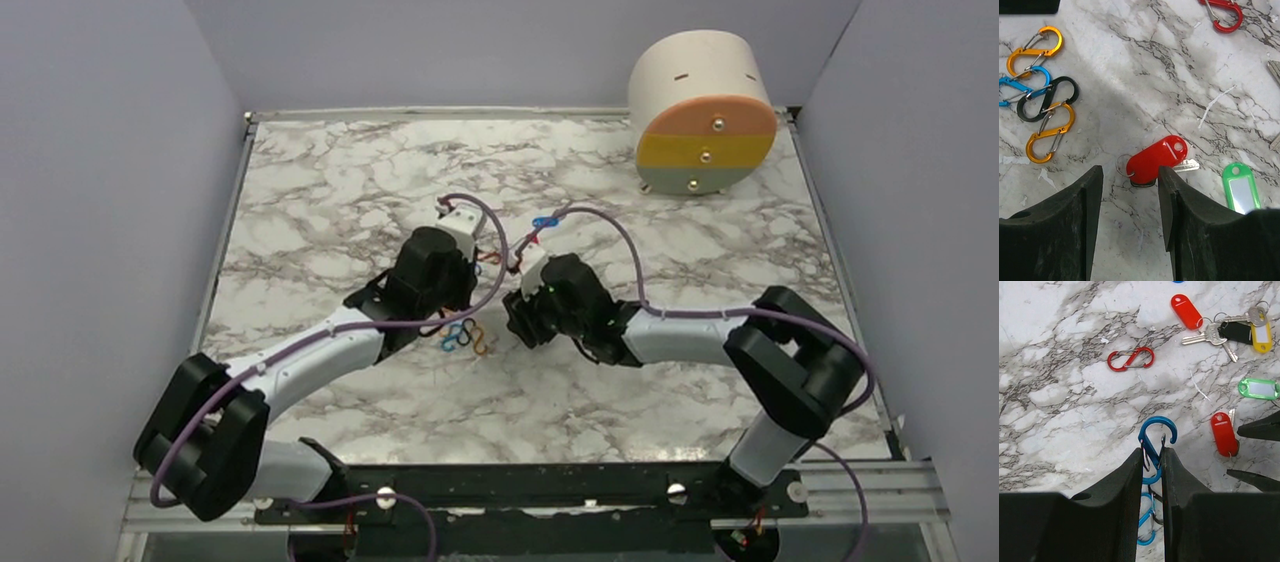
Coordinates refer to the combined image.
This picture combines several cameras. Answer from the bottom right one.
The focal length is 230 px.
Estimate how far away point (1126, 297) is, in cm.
26.0
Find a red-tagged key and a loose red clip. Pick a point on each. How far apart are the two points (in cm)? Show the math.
Red-tagged key: pixel (1224, 434), depth ≈ 24.6 cm
Loose red clip: pixel (1130, 359), depth ≈ 24.6 cm
Difference in the image plane ≈ 12.8 cm
Depth difference = 24.6 - 24.6 = 0.0 cm
Distance = √(difference in the image plane² + depth difference²) = √(12.8² + 0.0²) = 12.8 cm
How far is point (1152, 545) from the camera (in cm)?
23.3
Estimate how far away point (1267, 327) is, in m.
0.266
